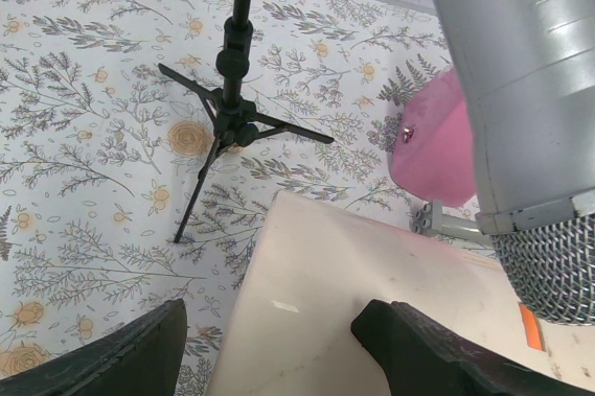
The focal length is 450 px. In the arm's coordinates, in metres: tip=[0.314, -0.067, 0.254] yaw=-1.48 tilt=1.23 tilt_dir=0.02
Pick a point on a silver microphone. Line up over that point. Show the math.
Silver microphone: at (588, 171)
Where the gripper would land: (279, 312)
Error right in the image ≈ 0.054 m
Error up in the image ≈ 0.016 m
Image right, in the arm's axes = (cos(yaw), sin(yaw)) = (cos(-1.48), sin(-1.48)) = (0.091, -0.996)
Image up, in the arm's axes = (-sin(yaw), cos(yaw)) = (0.996, 0.091)
Move = error right · image right + error up · image up = 0.054 · (0.091, -0.996) + 0.016 · (0.996, 0.091) = (0.021, -0.052) m
Target = tip + move = (0.314, -0.067) + (0.021, -0.052) = (0.335, -0.119) m
Distance to move = √(0.021² + (-0.052)²) = 0.056 m
Lined up before moving (within 0.02 m)? 0.056 ≥ 0.02, so no
